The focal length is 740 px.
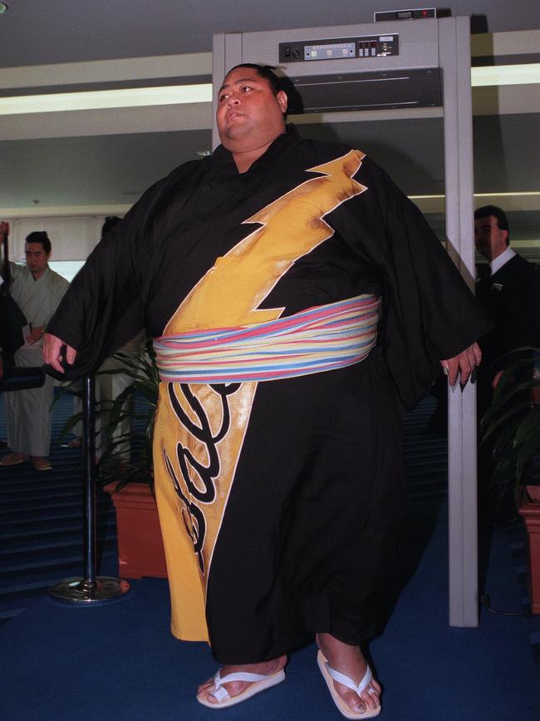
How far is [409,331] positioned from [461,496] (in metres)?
0.58

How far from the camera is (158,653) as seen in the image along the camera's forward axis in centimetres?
178

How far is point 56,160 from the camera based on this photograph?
7680 mm

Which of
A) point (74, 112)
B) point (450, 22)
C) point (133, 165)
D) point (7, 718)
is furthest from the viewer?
point (133, 165)

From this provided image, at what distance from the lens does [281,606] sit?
148 cm

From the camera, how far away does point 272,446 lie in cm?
147

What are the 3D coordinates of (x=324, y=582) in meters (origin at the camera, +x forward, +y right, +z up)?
(1.55, 0.11, -0.46)

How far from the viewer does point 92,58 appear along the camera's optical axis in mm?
4574

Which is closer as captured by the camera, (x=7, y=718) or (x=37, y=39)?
(x=7, y=718)

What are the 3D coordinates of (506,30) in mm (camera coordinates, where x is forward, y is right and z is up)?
(4168, 1330, 1856)

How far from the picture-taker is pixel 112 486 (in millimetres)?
2338

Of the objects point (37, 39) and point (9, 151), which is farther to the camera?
point (9, 151)

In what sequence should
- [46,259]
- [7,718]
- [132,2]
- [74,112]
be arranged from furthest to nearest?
1. [74,112]
2. [46,259]
3. [132,2]
4. [7,718]

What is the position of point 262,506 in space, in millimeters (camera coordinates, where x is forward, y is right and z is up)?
(1460, -16, -287)

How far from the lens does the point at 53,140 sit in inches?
264

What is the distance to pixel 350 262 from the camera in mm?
1530

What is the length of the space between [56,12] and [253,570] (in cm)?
325

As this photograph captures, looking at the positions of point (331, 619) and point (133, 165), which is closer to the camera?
point (331, 619)

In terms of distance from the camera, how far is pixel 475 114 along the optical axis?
19.4ft

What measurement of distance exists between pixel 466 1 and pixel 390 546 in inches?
119

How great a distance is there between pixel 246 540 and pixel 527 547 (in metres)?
0.96

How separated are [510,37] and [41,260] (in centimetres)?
318

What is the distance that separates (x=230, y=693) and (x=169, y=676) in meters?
0.19
